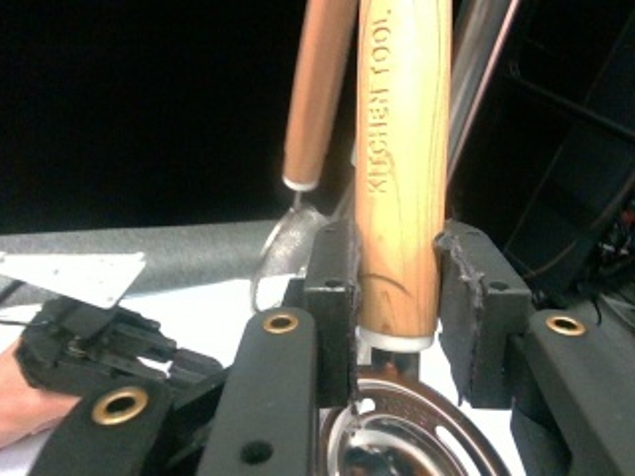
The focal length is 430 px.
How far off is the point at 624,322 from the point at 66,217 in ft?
6.54

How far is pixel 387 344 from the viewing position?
10.0cm

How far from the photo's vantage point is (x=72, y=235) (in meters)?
1.32

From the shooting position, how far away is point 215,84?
113.0 centimetres

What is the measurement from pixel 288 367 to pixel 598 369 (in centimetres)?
4.4

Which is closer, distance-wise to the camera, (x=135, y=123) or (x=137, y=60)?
(x=137, y=60)

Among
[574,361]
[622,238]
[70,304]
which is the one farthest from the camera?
[622,238]

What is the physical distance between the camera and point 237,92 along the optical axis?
1.16 meters

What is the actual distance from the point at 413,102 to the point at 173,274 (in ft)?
4.22

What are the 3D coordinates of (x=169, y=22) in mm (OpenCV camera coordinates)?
(-333, -489, 1006)

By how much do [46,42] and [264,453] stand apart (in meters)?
1.15

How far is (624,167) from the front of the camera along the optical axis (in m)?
1.21

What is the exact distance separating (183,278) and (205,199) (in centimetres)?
24.6

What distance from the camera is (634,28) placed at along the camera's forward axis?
119.5 centimetres

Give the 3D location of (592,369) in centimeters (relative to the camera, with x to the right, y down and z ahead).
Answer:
(3.9, 1.9, 5.8)

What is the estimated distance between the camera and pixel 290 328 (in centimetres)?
7.2

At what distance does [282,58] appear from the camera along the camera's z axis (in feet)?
3.77

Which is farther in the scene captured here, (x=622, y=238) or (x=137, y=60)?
(x=622, y=238)

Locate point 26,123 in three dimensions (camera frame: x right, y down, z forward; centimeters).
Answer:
(-66.6, -26.3, 104.8)

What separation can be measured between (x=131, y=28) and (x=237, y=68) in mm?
247

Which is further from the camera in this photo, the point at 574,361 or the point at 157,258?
the point at 157,258

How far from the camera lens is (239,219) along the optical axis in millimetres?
1431

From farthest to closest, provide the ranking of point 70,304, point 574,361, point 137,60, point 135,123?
point 135,123 → point 137,60 → point 70,304 → point 574,361
